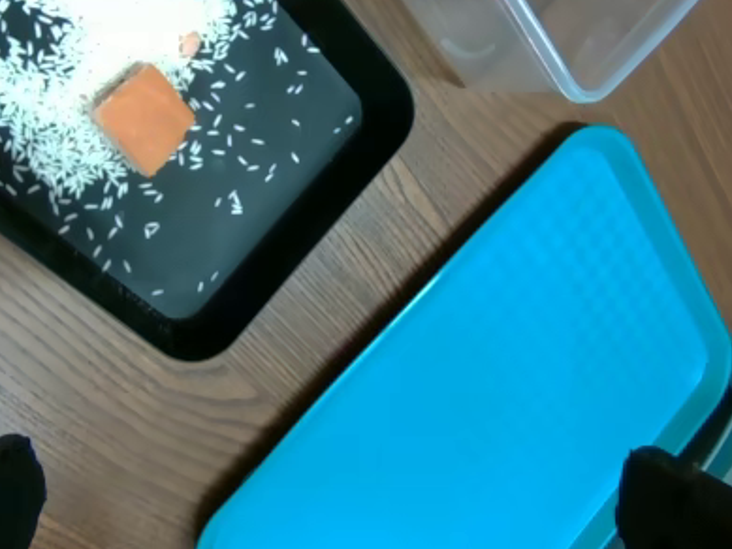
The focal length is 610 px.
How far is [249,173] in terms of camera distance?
32.9 cm

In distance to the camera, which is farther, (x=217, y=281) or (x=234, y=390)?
(x=234, y=390)

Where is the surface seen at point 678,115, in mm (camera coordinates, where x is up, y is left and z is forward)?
(122, -239, 477)

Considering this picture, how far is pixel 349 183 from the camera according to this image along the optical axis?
13.39 inches

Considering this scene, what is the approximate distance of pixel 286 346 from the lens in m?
0.365

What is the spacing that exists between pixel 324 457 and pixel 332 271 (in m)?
0.120

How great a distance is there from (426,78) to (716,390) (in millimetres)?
385

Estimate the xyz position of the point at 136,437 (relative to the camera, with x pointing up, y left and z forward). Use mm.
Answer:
(-90, 128, 335)

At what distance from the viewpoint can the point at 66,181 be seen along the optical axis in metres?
0.287

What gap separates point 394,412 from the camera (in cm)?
40.9

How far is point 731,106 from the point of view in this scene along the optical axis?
1.649ft

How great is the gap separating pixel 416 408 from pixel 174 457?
6.30 inches

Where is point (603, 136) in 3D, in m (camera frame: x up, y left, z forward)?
(0.096, -0.162, 0.426)

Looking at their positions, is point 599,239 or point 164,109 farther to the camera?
point 599,239

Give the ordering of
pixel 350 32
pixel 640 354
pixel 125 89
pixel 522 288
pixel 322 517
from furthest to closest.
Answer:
pixel 640 354 > pixel 522 288 > pixel 322 517 > pixel 350 32 > pixel 125 89

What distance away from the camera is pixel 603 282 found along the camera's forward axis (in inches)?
18.57

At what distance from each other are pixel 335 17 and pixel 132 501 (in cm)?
28.7

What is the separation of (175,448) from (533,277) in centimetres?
26.3

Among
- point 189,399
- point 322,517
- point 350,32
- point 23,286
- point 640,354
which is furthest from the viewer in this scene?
point 640,354

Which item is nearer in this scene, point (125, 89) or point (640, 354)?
point (125, 89)

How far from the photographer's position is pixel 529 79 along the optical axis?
328 mm

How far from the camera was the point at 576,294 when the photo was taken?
18.18 inches

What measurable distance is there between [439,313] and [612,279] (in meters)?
0.156
